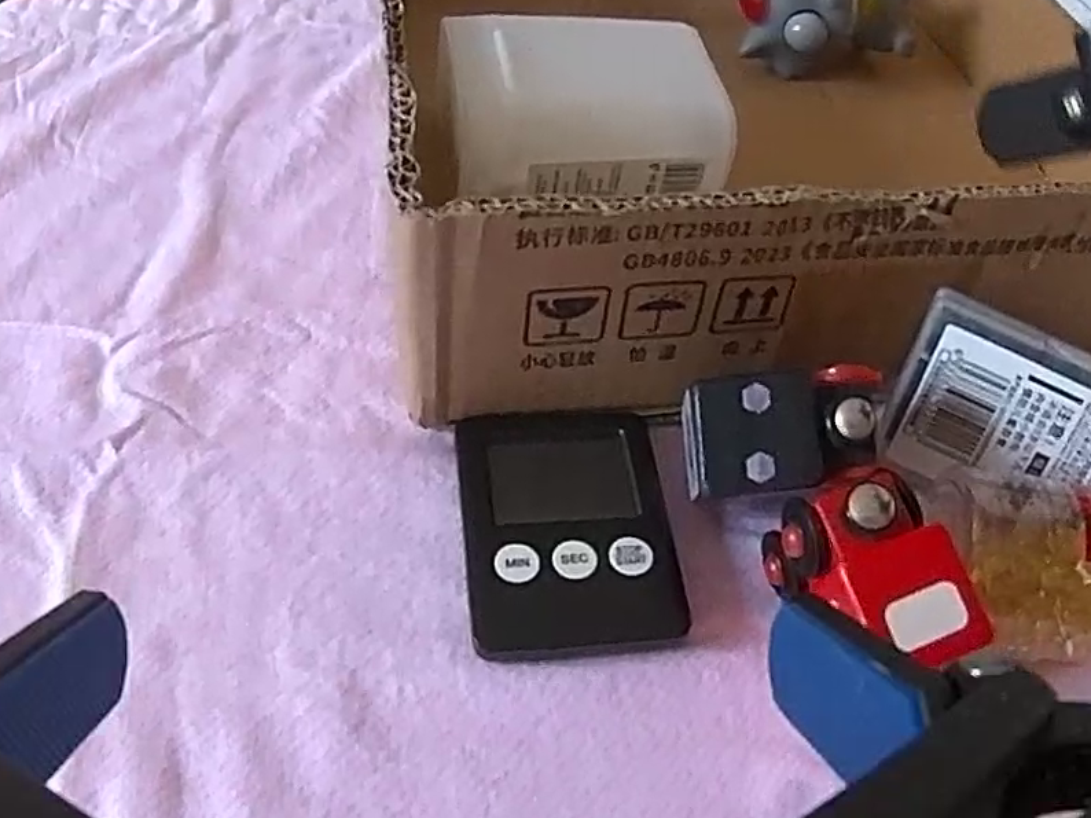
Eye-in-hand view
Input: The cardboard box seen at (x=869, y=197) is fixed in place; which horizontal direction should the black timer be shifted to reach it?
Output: right
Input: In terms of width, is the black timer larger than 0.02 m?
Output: yes
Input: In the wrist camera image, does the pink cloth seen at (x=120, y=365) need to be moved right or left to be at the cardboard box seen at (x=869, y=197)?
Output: right
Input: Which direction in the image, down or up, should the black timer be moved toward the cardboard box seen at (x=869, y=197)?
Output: up
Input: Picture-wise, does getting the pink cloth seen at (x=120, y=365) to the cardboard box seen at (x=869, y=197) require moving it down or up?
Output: up
